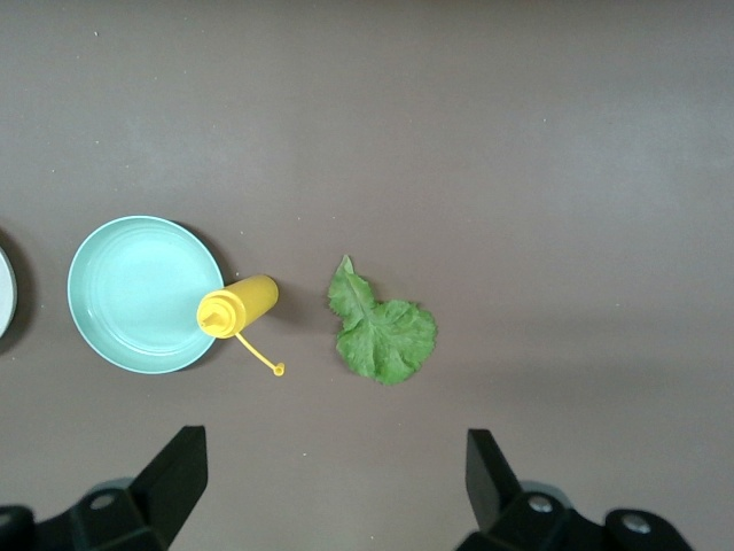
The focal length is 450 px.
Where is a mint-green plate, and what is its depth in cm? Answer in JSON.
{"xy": [141, 274], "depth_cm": 56.1}
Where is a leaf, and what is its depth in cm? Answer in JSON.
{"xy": [385, 339], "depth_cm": 55.7}
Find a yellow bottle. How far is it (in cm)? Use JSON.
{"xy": [233, 307], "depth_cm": 41.8}
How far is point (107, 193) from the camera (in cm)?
55.5
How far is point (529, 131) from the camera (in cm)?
52.5
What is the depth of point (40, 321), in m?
0.582
